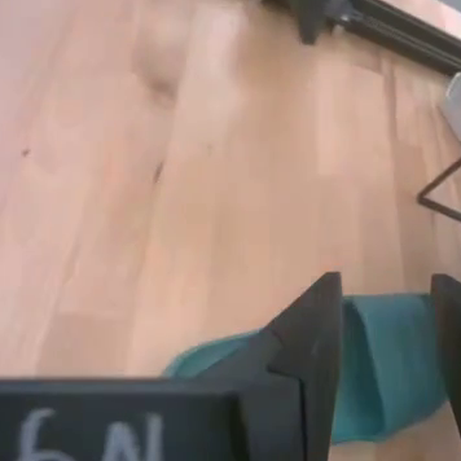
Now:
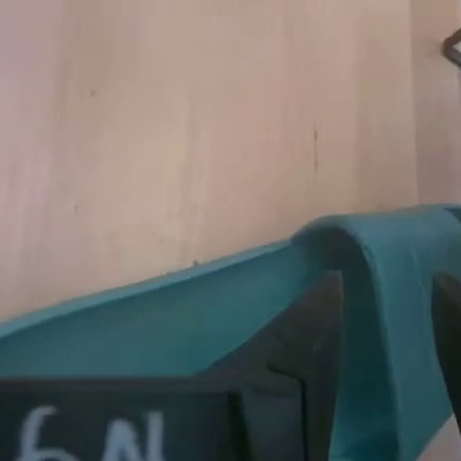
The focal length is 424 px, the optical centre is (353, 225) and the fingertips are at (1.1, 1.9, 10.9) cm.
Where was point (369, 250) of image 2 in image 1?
[364, 315]
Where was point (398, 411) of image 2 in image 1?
[385, 414]
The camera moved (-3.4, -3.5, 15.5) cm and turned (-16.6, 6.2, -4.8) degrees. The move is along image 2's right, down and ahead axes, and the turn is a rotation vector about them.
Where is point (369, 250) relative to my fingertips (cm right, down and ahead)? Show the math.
Same point in image 1: (364, 315)
Lens distortion: small
With the camera's turn undone = (364, 315) rotated by (16.6, -6.2, 4.8) degrees = (316, 190)
Parallax in y = 190 - 250 = -60 px
Pixels from centre = 190 - 225 = -35 px
Depth = (focal length × move down - pixels from centre × move ahead) / parallax = (424 × (-3.5) - (-35) × 15.5) / (-60) = (-1484 - (-542.5)) / (-60) = -941.5 / (-60) = 15.7 cm
Right of the camera = (x - centre x) × depth / focal length = (369 - 353) × 15.7 / 424 = 0.6 cm
Down from the camera = (y - centre y) × depth / focal length = (250 - 225) × 15.7 / 424 = 0.9 cm
From the fingertips = (right, down, depth) - fingertips = (0.6, 0.9, 15.7) - (1.1, 1.9, 10.9) = (-0.5, -1.0, 4.8) cm
Between the fingers? no
